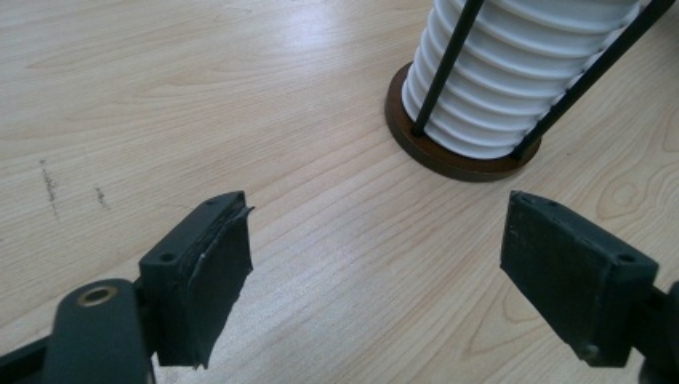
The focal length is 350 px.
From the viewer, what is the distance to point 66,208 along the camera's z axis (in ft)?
0.58

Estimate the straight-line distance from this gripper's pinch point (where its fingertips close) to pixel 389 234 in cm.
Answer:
8.2

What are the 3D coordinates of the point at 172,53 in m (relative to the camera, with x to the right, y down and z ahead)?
(-0.118, -0.097, 0.243)

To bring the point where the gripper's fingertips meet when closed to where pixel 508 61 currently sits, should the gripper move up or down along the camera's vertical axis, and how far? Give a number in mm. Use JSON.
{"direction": "up", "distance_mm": 67}

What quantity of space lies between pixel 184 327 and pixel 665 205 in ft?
0.95

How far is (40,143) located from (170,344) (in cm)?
19.3

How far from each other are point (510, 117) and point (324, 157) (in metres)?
0.11

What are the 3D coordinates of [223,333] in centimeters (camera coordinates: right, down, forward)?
(-5.2, 6.4, 15.6)

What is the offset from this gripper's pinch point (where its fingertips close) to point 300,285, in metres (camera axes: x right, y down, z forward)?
(-0.029, 0.039, 0.058)

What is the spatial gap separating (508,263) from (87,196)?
199 mm

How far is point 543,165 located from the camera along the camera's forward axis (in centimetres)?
23.1

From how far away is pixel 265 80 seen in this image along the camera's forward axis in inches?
9.44

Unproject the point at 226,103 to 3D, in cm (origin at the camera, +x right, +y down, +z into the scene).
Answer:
(-7.4, -5.8, 22.5)

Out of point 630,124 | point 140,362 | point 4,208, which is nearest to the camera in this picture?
point 140,362

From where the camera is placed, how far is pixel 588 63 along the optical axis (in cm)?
16.0

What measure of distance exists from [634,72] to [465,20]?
253mm

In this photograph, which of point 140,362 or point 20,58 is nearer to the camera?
point 140,362

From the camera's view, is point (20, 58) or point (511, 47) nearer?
point (511, 47)

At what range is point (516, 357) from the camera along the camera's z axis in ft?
0.55

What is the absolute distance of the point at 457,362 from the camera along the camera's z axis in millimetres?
162

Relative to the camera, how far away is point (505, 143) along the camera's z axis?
202mm

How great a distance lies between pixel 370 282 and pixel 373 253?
1.6cm

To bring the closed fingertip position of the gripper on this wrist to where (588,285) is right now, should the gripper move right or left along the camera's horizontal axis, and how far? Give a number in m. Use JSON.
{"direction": "right", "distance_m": 0.039}

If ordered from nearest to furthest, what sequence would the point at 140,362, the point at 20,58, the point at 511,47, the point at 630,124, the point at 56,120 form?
the point at 140,362
the point at 511,47
the point at 56,120
the point at 20,58
the point at 630,124

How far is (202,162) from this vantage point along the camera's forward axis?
20.0 cm

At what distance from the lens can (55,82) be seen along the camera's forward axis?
0.22 metres

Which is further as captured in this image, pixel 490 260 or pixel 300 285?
pixel 490 260
